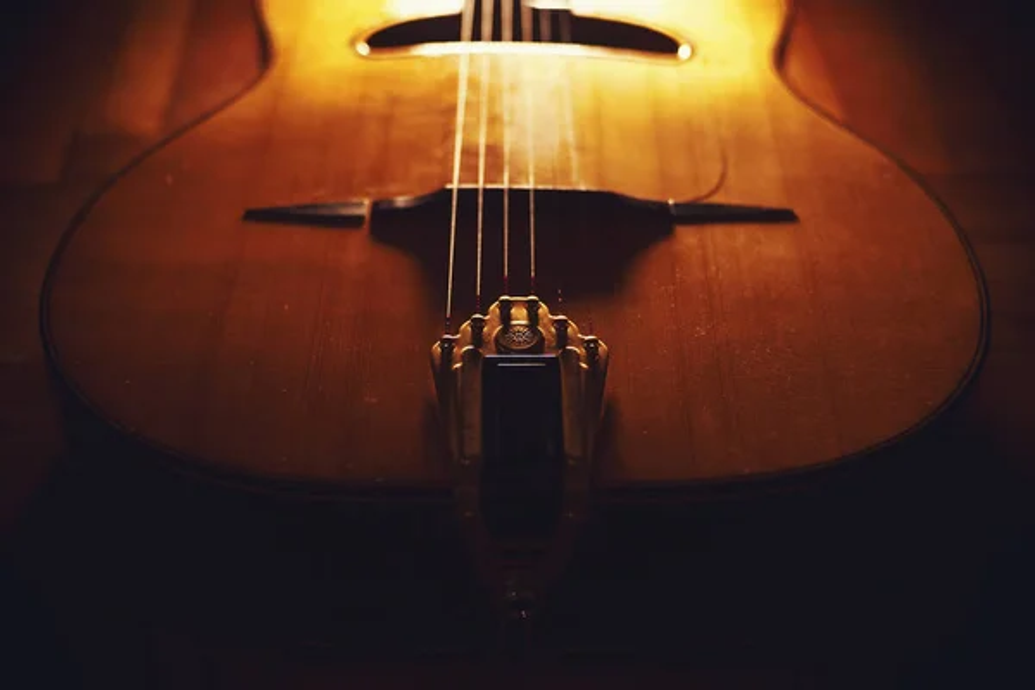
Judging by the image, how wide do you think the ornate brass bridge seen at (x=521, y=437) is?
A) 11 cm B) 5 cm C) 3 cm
B)
